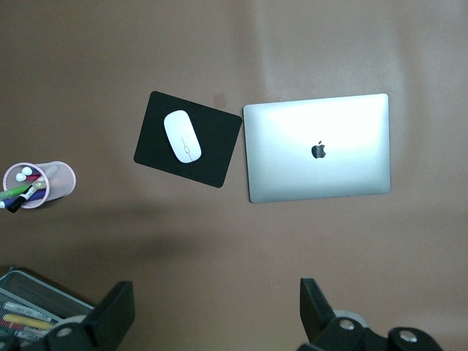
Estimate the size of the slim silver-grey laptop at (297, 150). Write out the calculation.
True size: about 30.3 cm
Endpoints: (246, 154), (389, 143)
Size in the image = sqrt((389 - 246)^2 + (154 - 143)^2) = 143 px
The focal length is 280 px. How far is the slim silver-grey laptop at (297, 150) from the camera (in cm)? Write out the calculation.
Distance from the camera = focal length * true size / size in the image = 280 * 30.3 / 143 = 59.3 cm
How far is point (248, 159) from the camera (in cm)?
61.1
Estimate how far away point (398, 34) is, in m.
0.574
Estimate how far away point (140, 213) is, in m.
0.641
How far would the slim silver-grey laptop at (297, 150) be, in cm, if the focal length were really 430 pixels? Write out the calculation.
Distance from the camera = focal length * true size / size in the image = 430 * 30.3 / 143 = 91.1 cm
